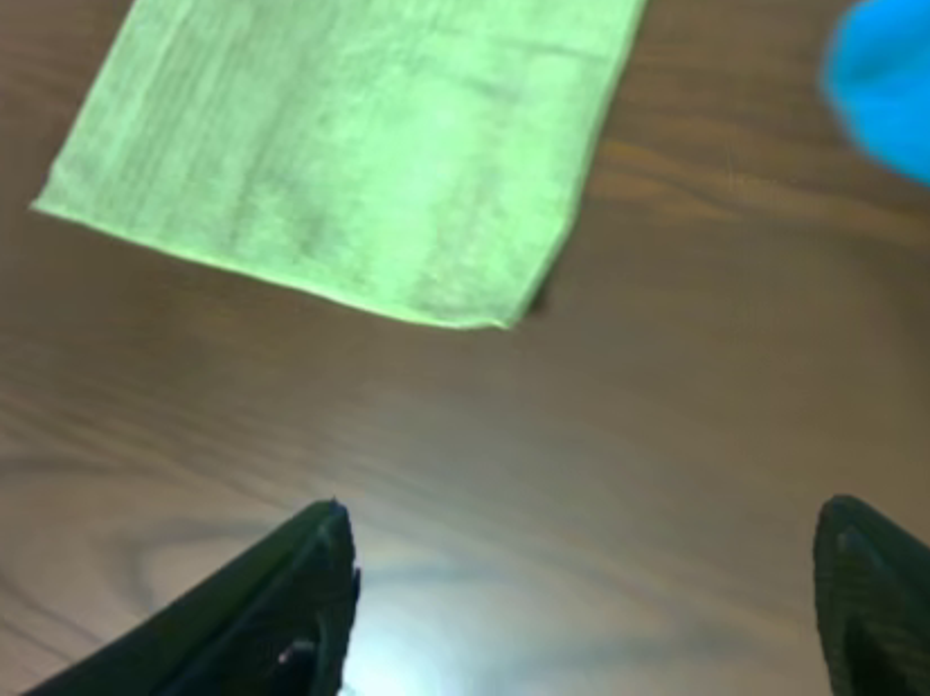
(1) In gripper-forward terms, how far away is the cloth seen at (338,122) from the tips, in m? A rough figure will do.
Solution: about 0.32m
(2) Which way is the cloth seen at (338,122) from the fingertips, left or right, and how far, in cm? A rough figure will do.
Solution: 13cm left
